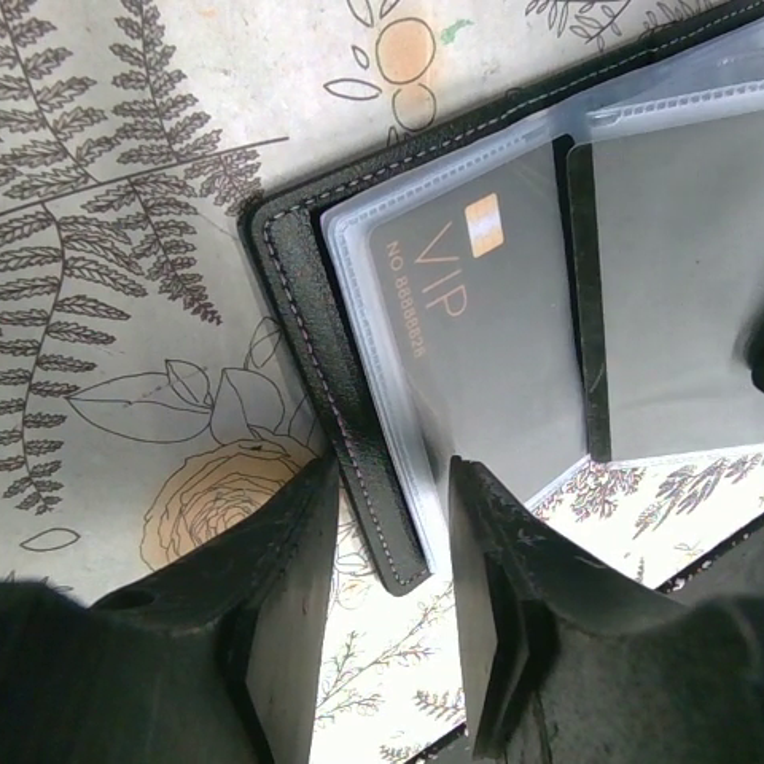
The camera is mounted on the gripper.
> how far sideways is the thin credit card at column 470, row 255 from the tool tip
Use cm.
1.5 right
> How far do I need to slide sideways to line up with the card holder at column 282, row 229 in cm?
1.9 left
> If the hand keeps moving straight where it points, how far until the fingertips are level with the card holder at column 282, row 229 in cm? Number only.
1.6
> what's the forward distance to the thin credit card at column 470, row 255 from the fingertips along the gripper's pointing direction
Use cm. Number only.
2.7
